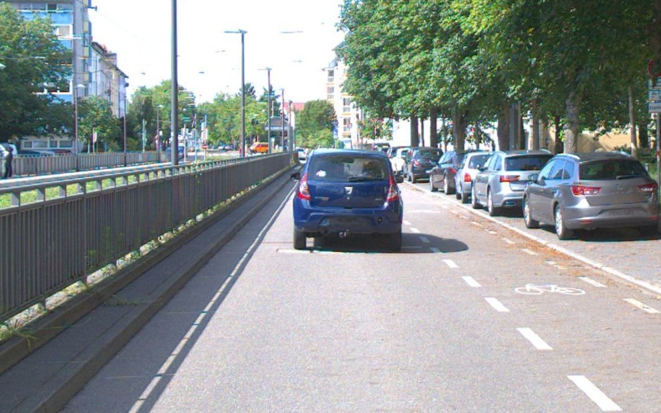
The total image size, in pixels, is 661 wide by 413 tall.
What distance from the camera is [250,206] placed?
25.7 meters

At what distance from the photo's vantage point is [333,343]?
879 cm

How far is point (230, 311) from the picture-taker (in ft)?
34.1

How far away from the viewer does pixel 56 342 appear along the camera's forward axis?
8028 mm

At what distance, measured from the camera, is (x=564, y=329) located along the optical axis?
940 centimetres

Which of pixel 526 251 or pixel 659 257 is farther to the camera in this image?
pixel 526 251

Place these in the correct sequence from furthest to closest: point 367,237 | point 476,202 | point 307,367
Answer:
point 476,202, point 367,237, point 307,367

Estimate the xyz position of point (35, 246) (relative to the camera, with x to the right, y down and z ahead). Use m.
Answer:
(-2.20, 0.28, 8.25)

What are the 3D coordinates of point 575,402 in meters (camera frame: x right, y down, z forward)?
(1.53, 1.17, 6.71)

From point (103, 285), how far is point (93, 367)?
3008 mm

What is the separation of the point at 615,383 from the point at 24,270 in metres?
4.19

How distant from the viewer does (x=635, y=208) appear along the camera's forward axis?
1800cm

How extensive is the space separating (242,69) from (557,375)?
82.4ft

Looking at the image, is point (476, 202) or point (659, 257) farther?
point (476, 202)

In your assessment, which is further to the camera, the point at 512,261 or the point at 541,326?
the point at 512,261

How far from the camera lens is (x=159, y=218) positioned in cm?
1423

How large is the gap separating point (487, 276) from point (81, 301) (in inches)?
228

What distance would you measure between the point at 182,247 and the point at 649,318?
24.1 ft

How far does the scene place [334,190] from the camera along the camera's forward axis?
625 inches

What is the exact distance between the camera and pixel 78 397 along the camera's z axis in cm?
682

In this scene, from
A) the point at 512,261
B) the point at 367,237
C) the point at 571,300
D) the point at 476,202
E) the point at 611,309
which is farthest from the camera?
the point at 476,202

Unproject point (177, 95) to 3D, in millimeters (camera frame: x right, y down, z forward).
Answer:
(-2414, -1669, 17201)

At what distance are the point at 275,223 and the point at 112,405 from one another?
15.1 meters
